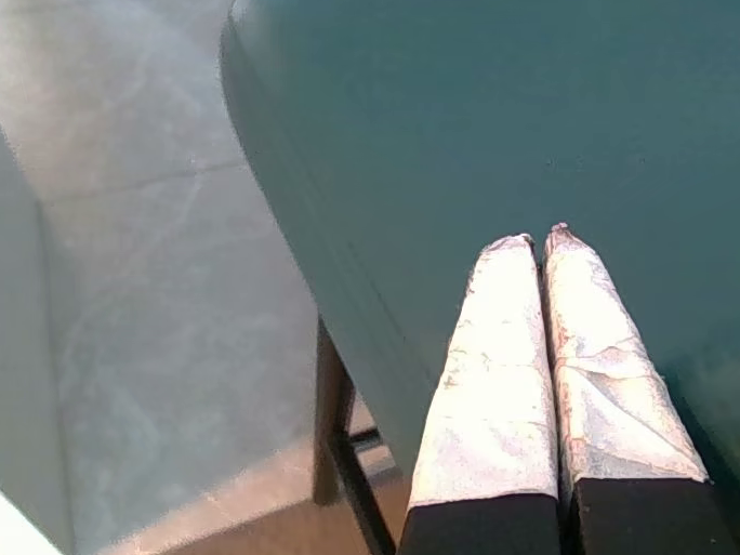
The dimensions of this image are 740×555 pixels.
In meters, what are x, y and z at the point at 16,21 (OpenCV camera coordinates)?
(-0.719, -0.529, 1.588)

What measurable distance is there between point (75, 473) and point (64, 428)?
0.221 ft

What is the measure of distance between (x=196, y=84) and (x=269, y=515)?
89.8cm

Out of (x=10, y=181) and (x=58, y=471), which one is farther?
(x=10, y=181)

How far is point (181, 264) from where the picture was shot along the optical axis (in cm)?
110.5

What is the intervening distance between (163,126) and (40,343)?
1.715ft

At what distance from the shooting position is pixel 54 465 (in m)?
0.840

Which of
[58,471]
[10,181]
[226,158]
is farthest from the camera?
[226,158]

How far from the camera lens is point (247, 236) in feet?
3.735

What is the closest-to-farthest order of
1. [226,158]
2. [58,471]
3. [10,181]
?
[58,471] → [10,181] → [226,158]

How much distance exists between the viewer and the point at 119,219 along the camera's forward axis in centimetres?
117.7

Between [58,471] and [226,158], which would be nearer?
[58,471]

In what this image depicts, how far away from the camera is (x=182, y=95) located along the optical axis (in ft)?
4.592

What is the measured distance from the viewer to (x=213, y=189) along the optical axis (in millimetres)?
1213

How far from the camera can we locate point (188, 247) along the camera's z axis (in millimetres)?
1129

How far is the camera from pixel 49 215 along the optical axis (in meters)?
1.186

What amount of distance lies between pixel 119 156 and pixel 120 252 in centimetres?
23.8

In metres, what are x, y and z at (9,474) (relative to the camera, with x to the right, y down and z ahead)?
(-0.325, 0.181, 0.692)

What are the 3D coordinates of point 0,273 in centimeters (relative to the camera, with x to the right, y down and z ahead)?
(-41.6, -0.4, 87.5)

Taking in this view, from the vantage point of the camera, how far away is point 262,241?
1.129m

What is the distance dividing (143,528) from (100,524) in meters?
0.049

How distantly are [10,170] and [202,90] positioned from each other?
42.6cm
